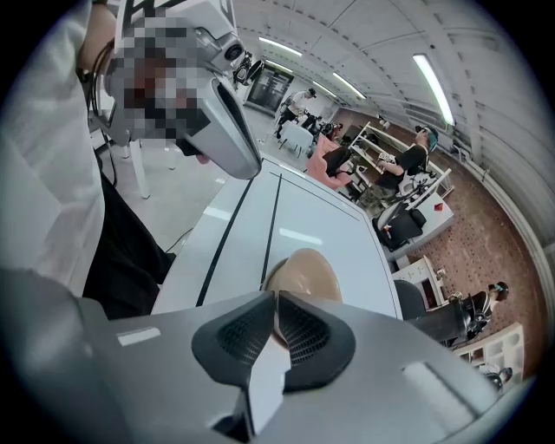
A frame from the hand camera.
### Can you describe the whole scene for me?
A dark two-fingered gripper reaches over a white table with black lines on it, and a tan rounded object sits just beyond the fingertips. On the left, someone in white clothing stands beside a pale handheld or robotic device, part of which is pixelated. Behind the table is a large room with a brick wall, bright strip lights and several people at work.

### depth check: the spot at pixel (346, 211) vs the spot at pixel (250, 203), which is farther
the spot at pixel (346, 211)

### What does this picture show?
It shows a wide-angle view from a gripper above a white table holding a tan rounded object, with people working in a large, brightly lit room behind it.

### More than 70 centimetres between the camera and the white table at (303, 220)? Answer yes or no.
no

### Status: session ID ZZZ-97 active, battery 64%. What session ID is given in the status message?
The session ID is ZZZ-97.

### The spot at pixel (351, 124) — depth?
389.8 centimetres

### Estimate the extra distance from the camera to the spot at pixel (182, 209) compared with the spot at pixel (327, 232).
63.6 centimetres

